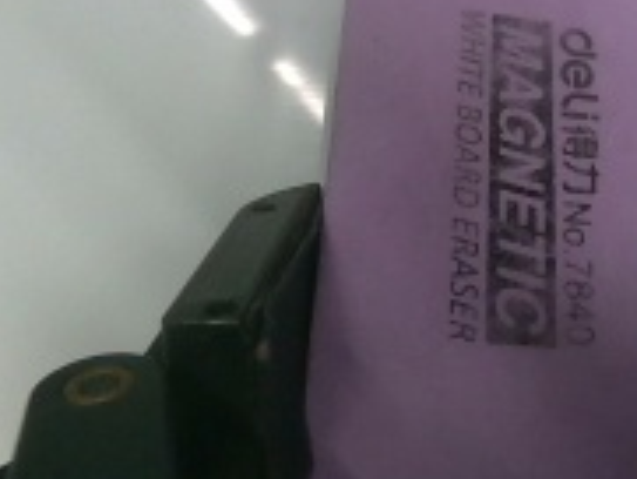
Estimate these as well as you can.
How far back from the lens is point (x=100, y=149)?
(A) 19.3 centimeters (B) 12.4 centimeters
(B) 12.4 centimeters
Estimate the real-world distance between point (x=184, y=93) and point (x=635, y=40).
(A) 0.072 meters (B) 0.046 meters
(A) 0.072 meters
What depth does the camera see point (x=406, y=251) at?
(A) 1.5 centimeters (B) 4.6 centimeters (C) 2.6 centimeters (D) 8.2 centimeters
(D) 8.2 centimeters
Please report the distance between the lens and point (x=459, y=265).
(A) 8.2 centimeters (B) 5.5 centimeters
(A) 8.2 centimeters
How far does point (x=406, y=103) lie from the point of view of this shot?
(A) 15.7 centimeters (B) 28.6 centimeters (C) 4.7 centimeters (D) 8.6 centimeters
(D) 8.6 centimeters
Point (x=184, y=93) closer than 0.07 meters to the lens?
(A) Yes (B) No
(B) No
